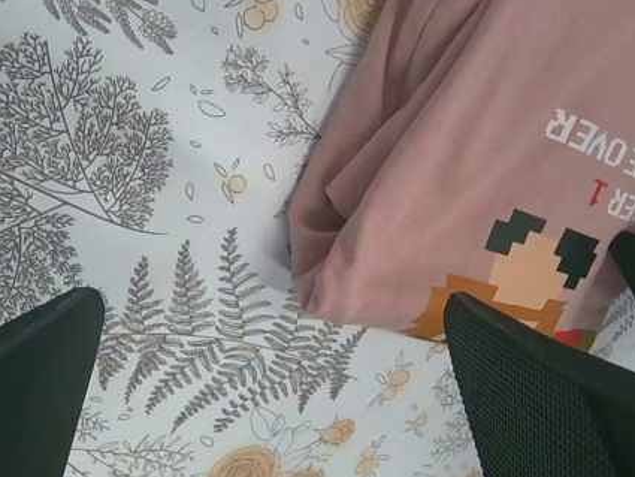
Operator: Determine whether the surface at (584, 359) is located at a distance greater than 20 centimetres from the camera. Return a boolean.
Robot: False
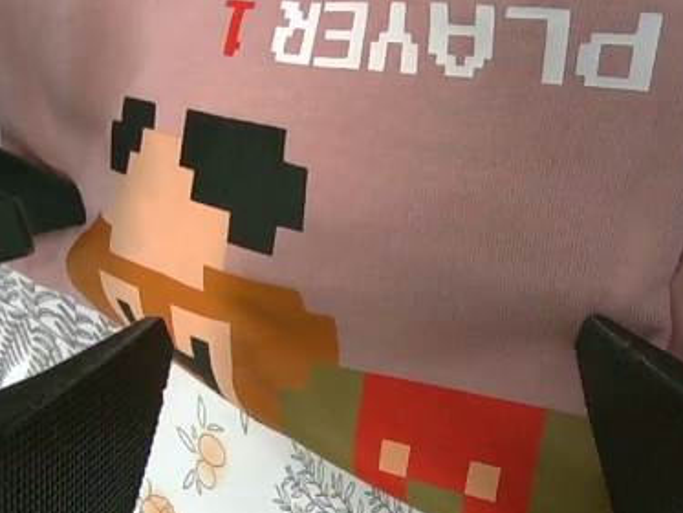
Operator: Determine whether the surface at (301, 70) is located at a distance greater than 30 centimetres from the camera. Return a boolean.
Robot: False
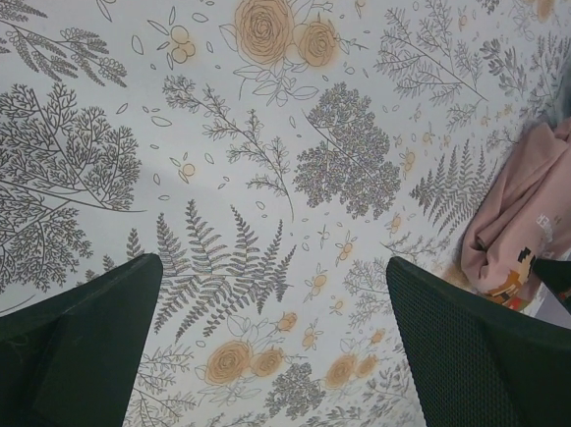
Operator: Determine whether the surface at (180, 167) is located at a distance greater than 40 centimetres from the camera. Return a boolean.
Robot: False
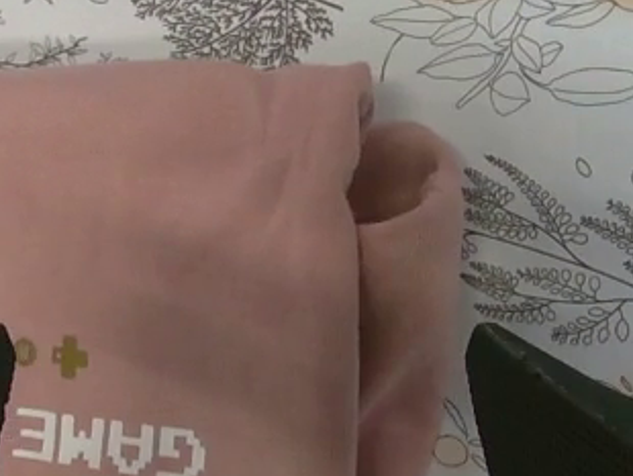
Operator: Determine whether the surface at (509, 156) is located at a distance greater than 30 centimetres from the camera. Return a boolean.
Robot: False
